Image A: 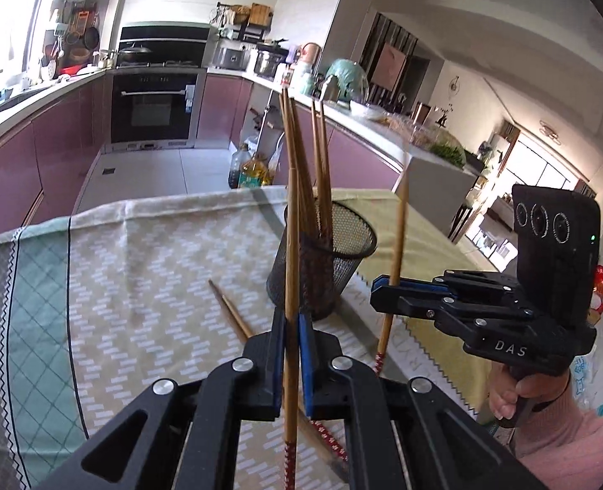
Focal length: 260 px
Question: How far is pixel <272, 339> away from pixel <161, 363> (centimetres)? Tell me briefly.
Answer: Around 14.7 cm.

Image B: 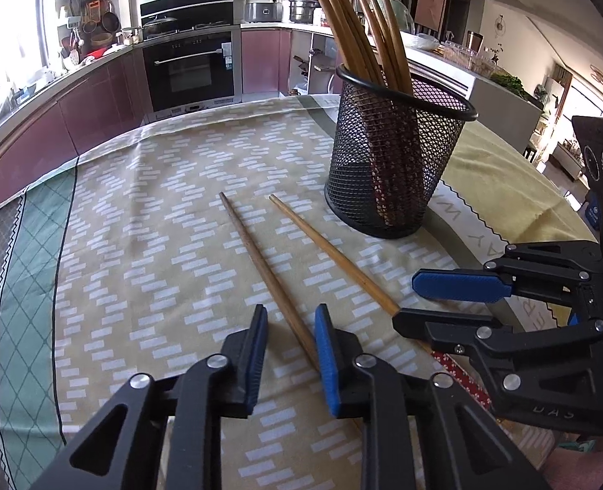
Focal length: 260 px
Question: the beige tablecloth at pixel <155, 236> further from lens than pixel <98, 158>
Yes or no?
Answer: no

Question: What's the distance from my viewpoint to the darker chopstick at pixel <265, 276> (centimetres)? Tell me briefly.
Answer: Roughly 14.2 cm from the viewpoint.

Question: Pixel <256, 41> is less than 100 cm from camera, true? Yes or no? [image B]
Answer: no

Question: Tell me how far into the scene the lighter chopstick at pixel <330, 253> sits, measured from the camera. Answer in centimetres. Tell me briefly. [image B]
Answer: The depth is 15.5 cm.

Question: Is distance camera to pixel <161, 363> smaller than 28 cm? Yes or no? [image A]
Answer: yes

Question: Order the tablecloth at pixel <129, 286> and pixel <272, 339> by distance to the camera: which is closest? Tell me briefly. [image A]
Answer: Pixel <272, 339>, it seems.

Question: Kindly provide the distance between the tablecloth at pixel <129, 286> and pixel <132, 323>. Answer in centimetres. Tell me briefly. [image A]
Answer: 4.3 cm

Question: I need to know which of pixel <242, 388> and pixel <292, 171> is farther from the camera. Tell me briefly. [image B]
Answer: Pixel <292, 171> is further.

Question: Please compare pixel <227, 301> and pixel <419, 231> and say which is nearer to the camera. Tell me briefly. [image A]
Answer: Closer: pixel <227, 301>

